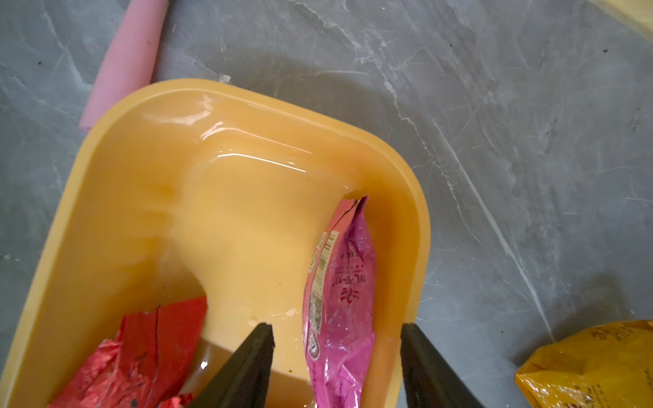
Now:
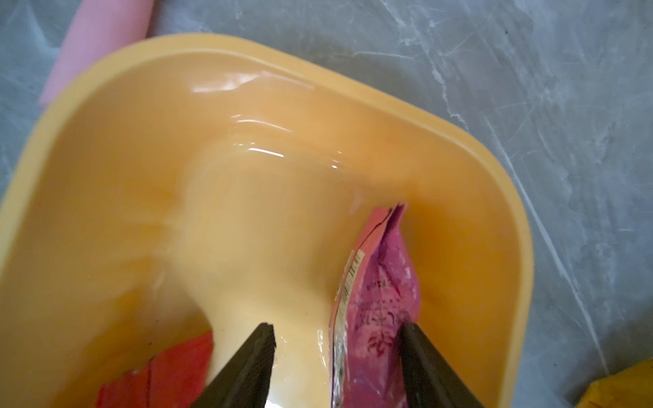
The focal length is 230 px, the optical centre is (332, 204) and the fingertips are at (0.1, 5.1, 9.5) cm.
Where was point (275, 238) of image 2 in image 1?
[257, 222]
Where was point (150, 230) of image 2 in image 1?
[158, 218]
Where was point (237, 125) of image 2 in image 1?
[221, 134]
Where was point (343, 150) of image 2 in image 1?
[308, 152]
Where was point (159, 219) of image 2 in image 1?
[164, 209]
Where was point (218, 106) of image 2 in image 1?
[203, 125]
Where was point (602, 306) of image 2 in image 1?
[547, 281]
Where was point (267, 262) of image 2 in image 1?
[250, 241]
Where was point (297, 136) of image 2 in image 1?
[269, 141]
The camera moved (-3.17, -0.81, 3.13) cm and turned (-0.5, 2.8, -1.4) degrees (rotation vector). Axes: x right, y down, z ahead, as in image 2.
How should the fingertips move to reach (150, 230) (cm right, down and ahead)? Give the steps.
In image 1: (158, 218)
Lens distortion: small
With the camera's turn undone = (158, 218) rotated by (0.5, -2.8, 1.4) degrees = (139, 212)
Parallax in y = 212 - 230 = -18 px
Pixels from centre = 212 - 204 = 8 px
Depth = (focal length * move down - pixels from centre * move ahead) / parallax = (230 * (-0.81) - 8 * 3.13) / (-18) = (-186.3 - 25.04) / (-18) = -211.34 / (-18) = 11.7 cm
Right of the camera = (x - centre x) * depth / focal length = (150 - 332) * 11.7 / 230 = -9.3 cm
Down from the camera = (y - centre y) * depth / focal length = (230 - 204) * 11.7 / 230 = 1.3 cm
From the fingertips = (right, down, depth) - fingertips = (-9.3, 1.3, 11.7) - (0.1, 5.1, 9.5) = (-9.4, -3.8, 2.2) cm
Is that point where the fingertips would close? no
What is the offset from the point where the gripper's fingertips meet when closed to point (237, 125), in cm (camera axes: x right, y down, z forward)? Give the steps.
In image 1: (221, 134)
Lens distortion: small
With the camera's turn undone = (221, 134) rotated by (0.5, -2.8, 1.4) degrees = (208, 127)
Parallax in x = 208 - 237 = -29 px
Pixels from centre = 208 - 332 = -124 px
Depth = (focal length * move right - pixels from centre * move ahead) / parallax = (230 * (-3.17) - (-124) * 3.13) / (-29) = (-729.1 - (-388.12)) / (-29) = -340.98 / (-29) = 11.8 cm
Right of the camera ~ -4.9 cm
Down from the camera ~ -3.8 cm
From the fingertips = (right, down, depth) - fingertips = (-4.9, -3.8, 11.8) - (0.1, 5.1, 9.5) = (-5.0, -8.9, 2.3) cm
Is that point where the fingertips would close? no
